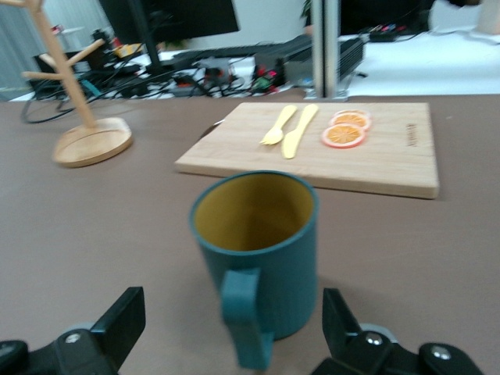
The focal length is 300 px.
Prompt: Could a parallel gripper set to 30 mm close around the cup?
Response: no

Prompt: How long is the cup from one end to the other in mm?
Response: approximately 118 mm

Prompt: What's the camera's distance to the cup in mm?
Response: approximately 161 mm

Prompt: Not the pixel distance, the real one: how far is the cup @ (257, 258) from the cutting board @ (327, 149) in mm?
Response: approximately 273 mm

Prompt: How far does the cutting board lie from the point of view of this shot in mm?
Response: approximately 400 mm

